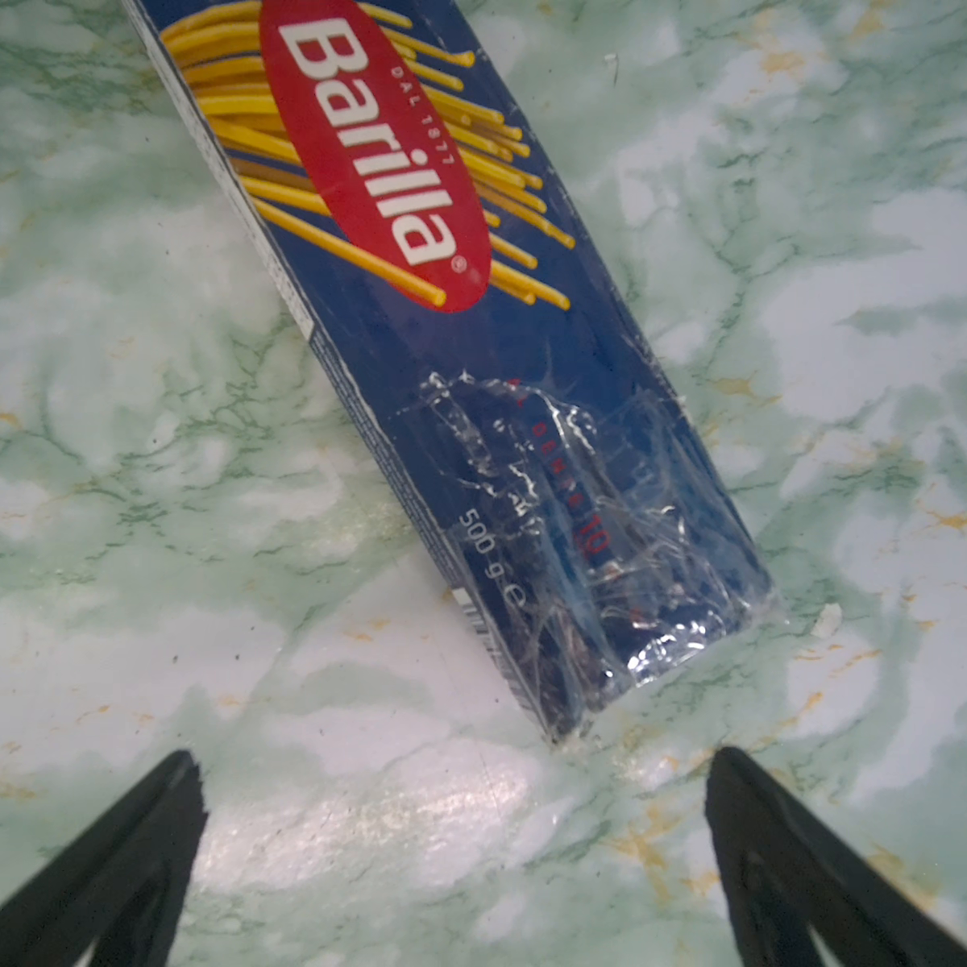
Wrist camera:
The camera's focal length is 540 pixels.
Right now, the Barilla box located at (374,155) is 11.9 centimeters from the gripper tips.
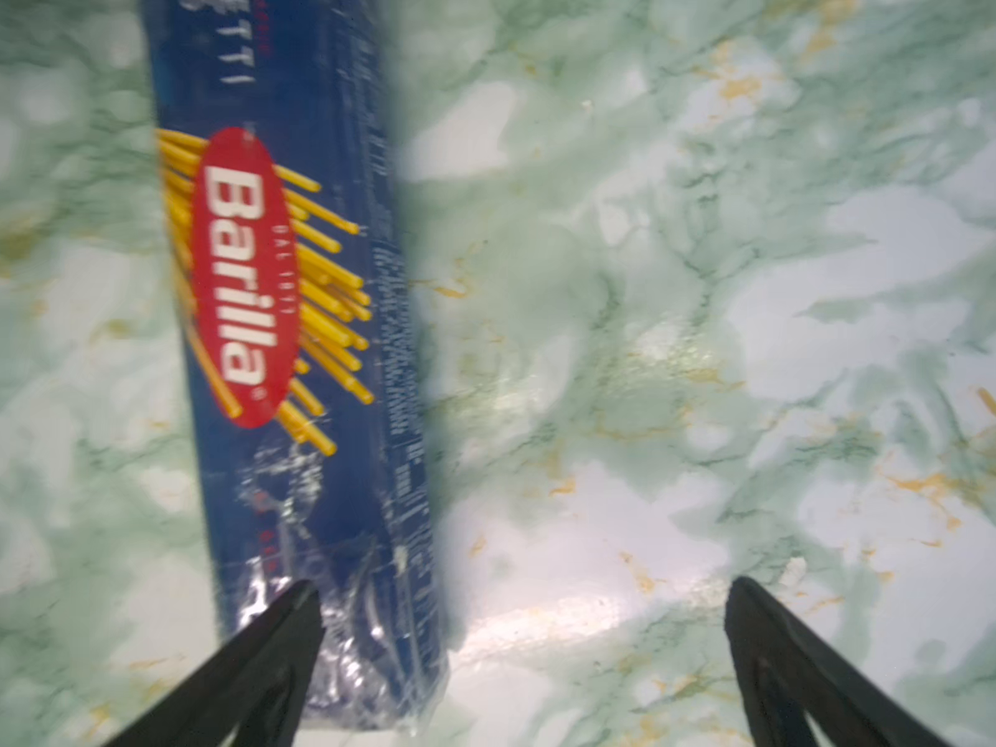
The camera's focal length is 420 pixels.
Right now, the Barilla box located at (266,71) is 15.5 centimeters from the gripper tips.
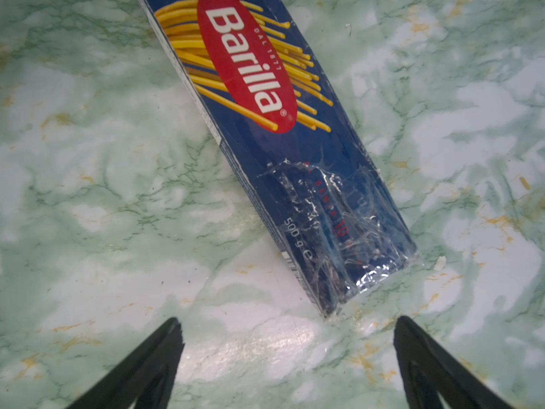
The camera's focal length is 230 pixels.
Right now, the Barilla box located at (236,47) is 12.8 centimeters from the gripper tips.
